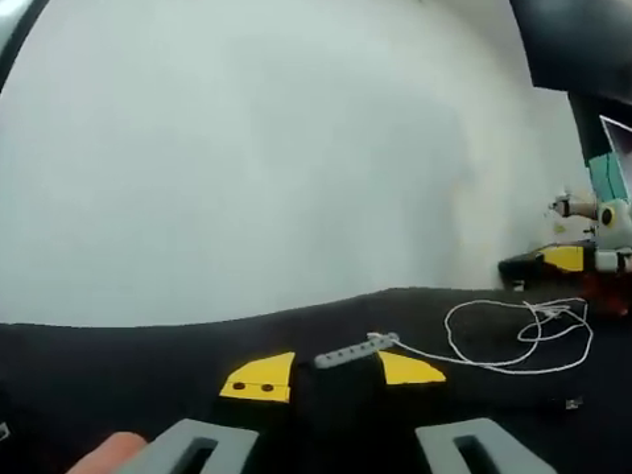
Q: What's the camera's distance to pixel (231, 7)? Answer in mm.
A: 592 millimeters
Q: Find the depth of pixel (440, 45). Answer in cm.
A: 104.3 centimeters
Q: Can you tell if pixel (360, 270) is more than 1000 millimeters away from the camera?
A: no
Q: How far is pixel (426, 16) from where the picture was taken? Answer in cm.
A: 104.0 centimeters
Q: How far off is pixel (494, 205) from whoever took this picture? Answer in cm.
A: 110.4 centimeters
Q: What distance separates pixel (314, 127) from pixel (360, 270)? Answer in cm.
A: 39.8 centimeters
